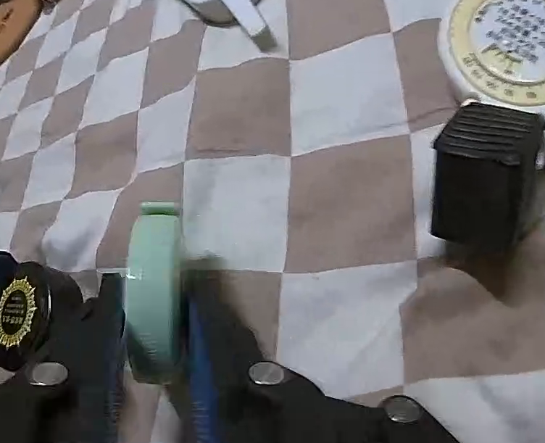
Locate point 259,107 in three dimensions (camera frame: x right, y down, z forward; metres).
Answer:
(-0.004, -0.040, 0.154)

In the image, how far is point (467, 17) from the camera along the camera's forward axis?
0.12 m

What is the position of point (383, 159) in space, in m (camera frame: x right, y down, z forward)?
(0.033, -0.017, 0.128)

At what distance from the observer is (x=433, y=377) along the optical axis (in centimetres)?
10.2

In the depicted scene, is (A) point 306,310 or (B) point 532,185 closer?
(B) point 532,185

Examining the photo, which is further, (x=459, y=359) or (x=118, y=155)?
(x=118, y=155)

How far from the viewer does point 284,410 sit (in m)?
0.08

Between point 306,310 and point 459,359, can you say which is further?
point 306,310

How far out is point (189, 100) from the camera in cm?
17.2

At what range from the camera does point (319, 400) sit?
7.9 cm

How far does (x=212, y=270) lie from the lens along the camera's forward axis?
143 mm

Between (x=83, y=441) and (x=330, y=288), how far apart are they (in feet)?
0.26

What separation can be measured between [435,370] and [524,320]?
0.03 metres

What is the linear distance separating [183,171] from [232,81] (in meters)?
0.04

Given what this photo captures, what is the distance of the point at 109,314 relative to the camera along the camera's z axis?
96 mm

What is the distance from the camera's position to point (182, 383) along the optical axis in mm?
133

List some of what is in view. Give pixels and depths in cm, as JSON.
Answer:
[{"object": "round white-and-yellow case", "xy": [521, 40], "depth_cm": 10.4}, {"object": "mint green disc", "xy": [153, 294], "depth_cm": 10.3}, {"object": "black block", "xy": [486, 170], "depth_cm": 8.9}]

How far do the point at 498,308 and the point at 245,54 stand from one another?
12.5cm
